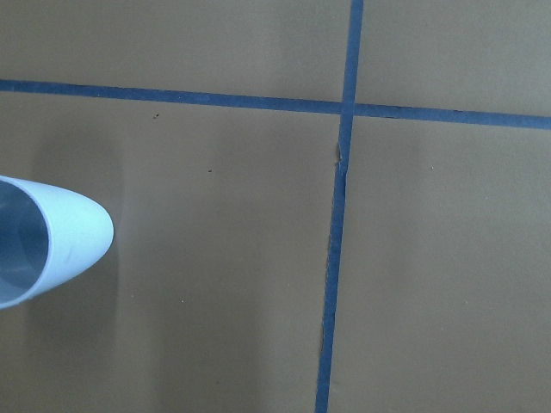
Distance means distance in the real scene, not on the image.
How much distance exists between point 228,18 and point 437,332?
311 millimetres

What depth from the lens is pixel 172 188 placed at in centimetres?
33.4

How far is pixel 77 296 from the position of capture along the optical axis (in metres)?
0.339

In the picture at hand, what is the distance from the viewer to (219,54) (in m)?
0.333

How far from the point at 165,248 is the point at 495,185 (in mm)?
275

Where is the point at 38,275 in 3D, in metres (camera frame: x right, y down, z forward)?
(-0.179, 0.053, 0.299)

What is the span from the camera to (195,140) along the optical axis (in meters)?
0.333

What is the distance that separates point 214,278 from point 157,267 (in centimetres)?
5.0

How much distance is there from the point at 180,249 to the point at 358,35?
0.231 m

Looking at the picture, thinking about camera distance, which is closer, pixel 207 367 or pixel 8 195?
pixel 8 195

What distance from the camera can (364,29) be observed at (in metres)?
0.326

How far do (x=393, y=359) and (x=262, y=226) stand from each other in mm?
153

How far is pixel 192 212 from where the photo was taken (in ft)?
1.095

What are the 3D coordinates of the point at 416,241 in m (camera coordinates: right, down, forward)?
(0.114, 0.029, 0.324)

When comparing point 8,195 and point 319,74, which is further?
point 319,74

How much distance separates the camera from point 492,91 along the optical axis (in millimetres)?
321

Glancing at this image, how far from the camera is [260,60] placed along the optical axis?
13.02 inches

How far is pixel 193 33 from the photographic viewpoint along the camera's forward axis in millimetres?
334

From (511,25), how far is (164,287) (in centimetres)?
35.7

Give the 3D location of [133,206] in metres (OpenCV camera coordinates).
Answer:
(-0.121, 0.001, 0.336)
